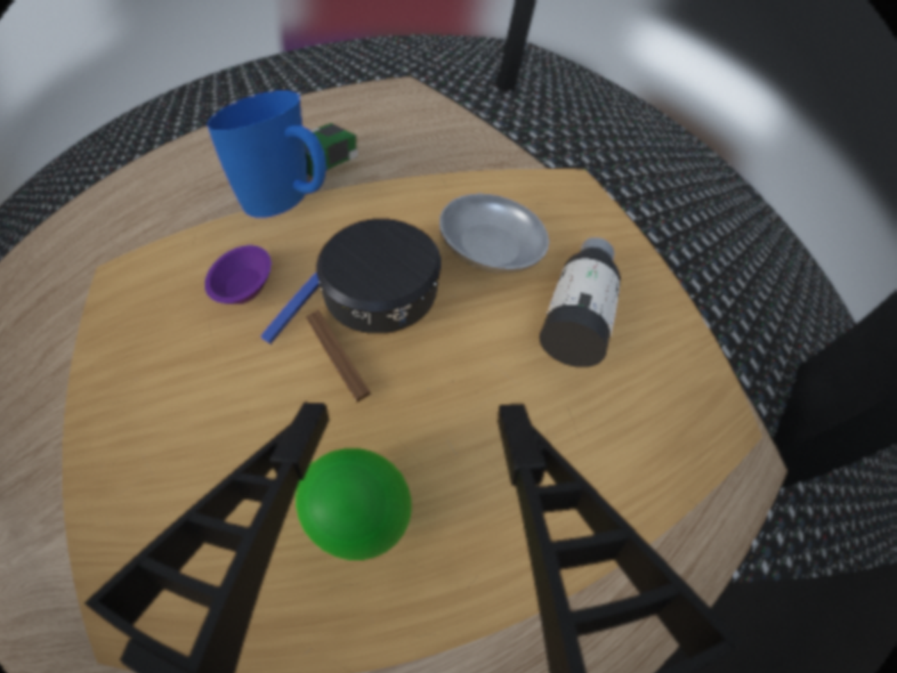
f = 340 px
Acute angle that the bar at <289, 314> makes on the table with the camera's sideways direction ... 64°
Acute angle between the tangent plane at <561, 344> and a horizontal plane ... 90°
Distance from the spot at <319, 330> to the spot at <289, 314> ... 2.9 centimeters
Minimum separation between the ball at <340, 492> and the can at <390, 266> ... 8.1 centimeters
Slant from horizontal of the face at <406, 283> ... 1°
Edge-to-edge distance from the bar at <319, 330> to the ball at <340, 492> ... 3.8 centimeters
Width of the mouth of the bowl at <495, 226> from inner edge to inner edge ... 8.7 centimeters
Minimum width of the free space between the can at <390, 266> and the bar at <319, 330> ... 0.6 centimeters
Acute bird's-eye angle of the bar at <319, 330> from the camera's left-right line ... 53°
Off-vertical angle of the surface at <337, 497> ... 83°
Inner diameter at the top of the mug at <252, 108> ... 8.1 centimeters
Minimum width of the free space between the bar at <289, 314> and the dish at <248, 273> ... 2.4 centimeters
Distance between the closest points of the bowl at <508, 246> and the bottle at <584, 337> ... 1.7 centimeters
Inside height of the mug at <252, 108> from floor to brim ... 9.7 centimeters
